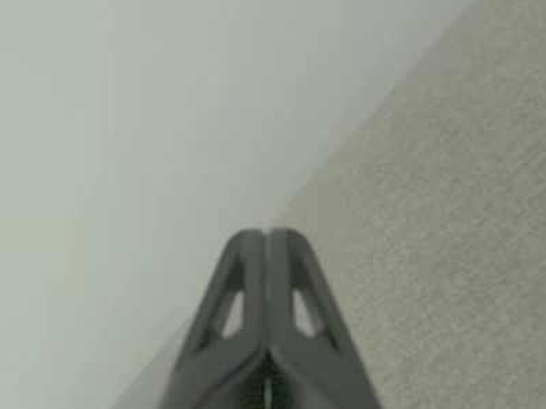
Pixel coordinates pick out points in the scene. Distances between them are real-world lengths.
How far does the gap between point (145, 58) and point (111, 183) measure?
0.144 m

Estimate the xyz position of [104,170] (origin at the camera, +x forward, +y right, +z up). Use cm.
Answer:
(69.7, -17.6, 3.5)

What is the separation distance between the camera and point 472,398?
22.6cm

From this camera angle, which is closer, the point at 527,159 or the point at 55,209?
the point at 527,159

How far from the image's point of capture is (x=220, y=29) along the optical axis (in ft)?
2.031

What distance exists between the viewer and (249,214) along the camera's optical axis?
71.6cm

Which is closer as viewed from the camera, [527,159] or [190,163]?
[527,159]

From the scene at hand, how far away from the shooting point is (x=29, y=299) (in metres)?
0.791

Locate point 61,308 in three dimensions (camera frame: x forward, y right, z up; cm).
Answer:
(79.9, -25.4, -12.5)

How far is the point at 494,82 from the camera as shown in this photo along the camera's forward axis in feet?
1.054

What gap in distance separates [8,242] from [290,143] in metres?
0.337

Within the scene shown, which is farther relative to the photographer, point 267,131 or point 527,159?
point 267,131

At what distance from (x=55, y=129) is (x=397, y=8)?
35.0 cm

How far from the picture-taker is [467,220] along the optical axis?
27.9cm

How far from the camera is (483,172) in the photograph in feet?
0.948

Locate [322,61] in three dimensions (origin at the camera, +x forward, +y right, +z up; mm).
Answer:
(635, 46, 134)

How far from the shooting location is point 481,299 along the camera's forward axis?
0.247 m

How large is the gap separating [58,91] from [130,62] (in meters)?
0.079

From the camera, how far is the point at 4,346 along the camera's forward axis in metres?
0.832

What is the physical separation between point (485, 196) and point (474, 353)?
71 millimetres

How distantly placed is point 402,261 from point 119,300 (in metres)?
0.550
